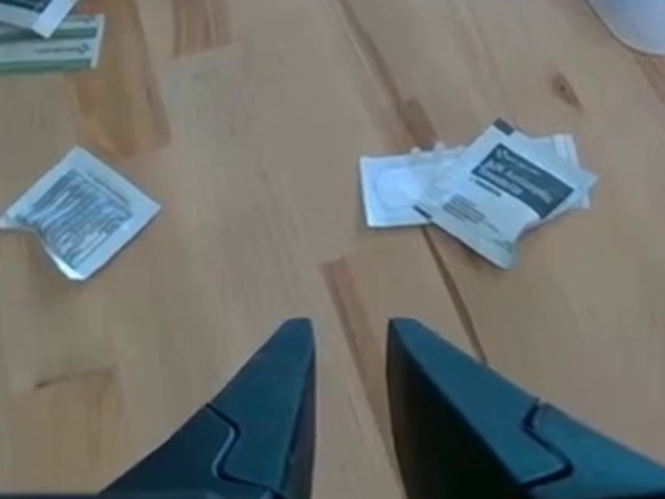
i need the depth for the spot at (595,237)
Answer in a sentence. The estimated depth of the spot at (595,237) from the camera is 270 millimetres.
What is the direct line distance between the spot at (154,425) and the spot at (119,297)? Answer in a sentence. The actual distance between the spot at (154,425) and the spot at (119,297) is close to 55 millimetres.
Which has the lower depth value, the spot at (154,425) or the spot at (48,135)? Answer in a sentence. In the depth comparison of the spot at (154,425) and the spot at (48,135), the closer one is the spot at (154,425).
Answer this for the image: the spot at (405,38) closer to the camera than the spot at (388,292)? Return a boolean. false
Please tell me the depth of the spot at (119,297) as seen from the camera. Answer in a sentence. From the viewpoint of this photo, the spot at (119,297) is 271 millimetres away.
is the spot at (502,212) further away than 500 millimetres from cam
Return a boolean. false
